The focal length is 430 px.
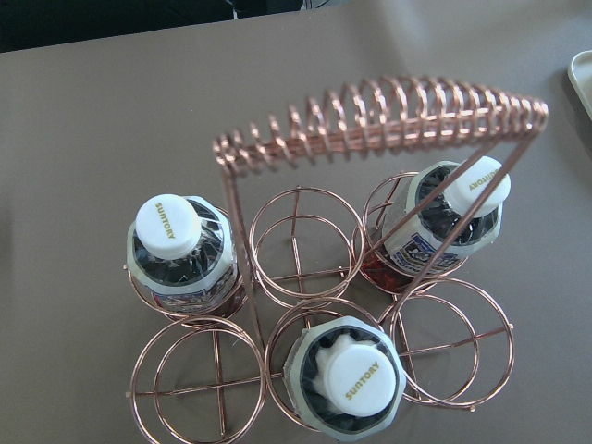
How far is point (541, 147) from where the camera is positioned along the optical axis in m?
0.493

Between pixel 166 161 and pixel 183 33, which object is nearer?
pixel 166 161

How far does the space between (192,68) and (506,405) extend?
19.06 inches

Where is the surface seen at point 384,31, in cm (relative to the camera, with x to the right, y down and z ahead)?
(11.1, -24.3, 54.3)

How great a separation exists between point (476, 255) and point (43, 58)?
0.537 meters

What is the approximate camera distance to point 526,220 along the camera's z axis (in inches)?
18.07

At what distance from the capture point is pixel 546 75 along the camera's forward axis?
0.531m

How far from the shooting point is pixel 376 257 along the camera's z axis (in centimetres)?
32.9

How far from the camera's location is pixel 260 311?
0.412 m

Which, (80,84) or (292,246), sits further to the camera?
(80,84)

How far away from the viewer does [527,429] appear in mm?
384

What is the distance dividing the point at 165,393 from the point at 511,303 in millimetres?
340

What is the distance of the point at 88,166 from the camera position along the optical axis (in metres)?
0.457

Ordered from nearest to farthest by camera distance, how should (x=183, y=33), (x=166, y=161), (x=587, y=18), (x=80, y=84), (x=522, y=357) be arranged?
(x=522, y=357) → (x=166, y=161) → (x=80, y=84) → (x=183, y=33) → (x=587, y=18)

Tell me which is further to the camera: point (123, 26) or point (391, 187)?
point (123, 26)

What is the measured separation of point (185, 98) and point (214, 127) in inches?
2.03

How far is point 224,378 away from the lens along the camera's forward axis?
0.388 meters

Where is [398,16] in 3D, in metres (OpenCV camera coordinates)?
(0.131, -0.269, 0.554)

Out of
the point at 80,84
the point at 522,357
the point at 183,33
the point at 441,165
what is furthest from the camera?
the point at 183,33

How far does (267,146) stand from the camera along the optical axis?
11.1 cm

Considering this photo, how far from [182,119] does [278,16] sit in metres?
0.191

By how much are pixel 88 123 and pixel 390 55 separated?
1.194 ft

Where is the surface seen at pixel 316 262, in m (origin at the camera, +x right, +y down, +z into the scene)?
(0.020, 0.038, 0.432)
